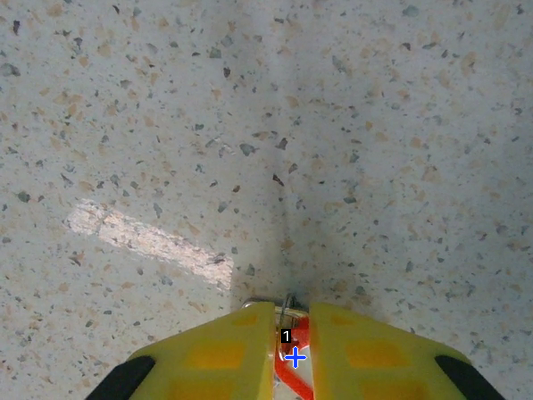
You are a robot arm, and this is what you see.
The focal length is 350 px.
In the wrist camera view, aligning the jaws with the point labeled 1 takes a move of 0.0 inches right and 0.9 inches down.
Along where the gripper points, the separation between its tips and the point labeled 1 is 0.2 inches.
